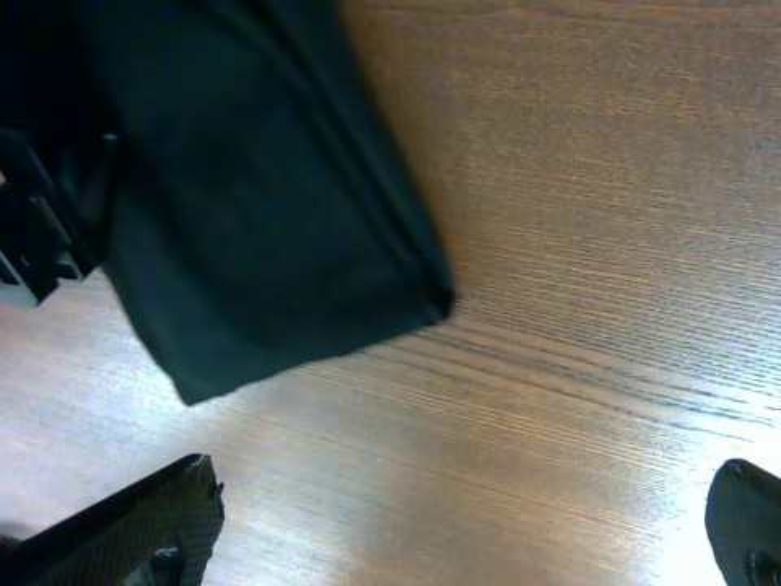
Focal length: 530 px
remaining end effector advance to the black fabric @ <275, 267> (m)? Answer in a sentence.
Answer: The fingertips would draw level with the black fabric @ <275, 267> after a forward move of 0.190 meters.
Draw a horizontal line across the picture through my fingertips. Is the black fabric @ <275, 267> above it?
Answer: Yes.
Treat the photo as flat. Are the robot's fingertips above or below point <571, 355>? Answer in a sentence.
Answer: In the photo, the robot's fingertips are below point <571, 355>.
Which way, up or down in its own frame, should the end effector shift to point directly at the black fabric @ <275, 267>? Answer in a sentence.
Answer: In the gripper's frame, the vertical direction toward the black fabric @ <275, 267> is down.
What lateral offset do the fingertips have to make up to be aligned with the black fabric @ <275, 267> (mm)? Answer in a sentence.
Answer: The left-right offset of the black fabric @ <275, 267> with respect to the end effector is 102 millimeters left.
